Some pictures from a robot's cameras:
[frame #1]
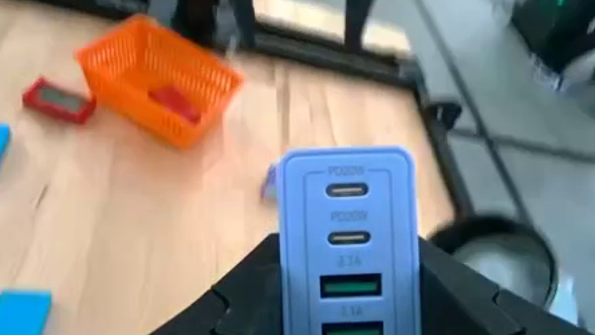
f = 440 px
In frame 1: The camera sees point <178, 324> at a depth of six centimetres.
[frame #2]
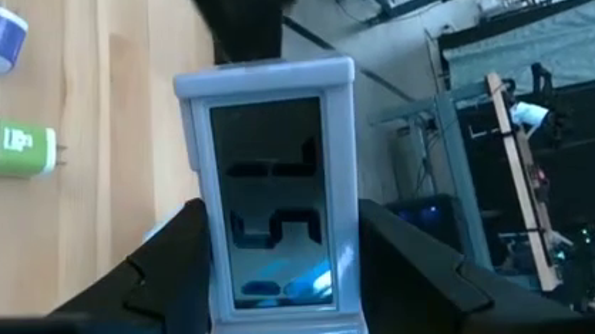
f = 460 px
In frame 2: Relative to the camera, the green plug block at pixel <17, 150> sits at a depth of twenty-eight centimetres.
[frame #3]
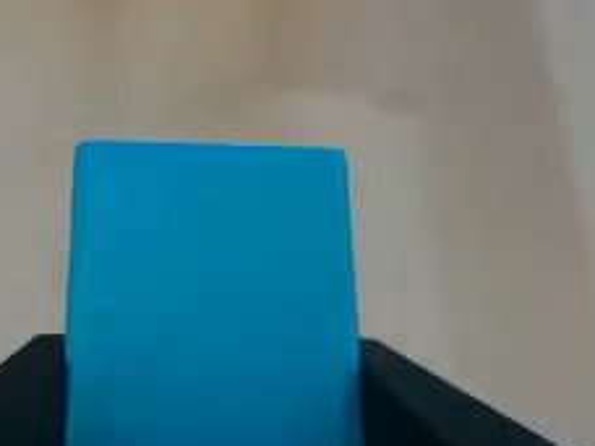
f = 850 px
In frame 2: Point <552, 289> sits two hundred seventy centimetres from the camera.
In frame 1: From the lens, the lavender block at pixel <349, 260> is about nine centimetres away.
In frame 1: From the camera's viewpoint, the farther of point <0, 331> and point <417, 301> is point <0, 331>.
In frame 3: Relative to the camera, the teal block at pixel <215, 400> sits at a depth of nine centimetres.
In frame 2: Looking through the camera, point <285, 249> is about ten centimetres away.
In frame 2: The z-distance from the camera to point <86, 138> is thirty-six centimetres.
